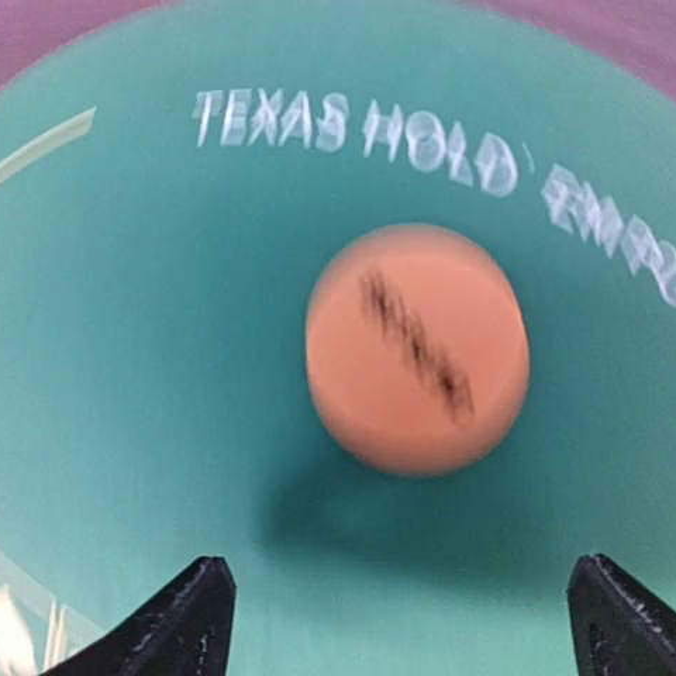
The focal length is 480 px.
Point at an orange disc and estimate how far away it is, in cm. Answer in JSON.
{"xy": [417, 341], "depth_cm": 10.7}
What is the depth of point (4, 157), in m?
0.117
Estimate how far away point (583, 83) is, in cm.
11.5
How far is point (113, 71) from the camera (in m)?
0.118
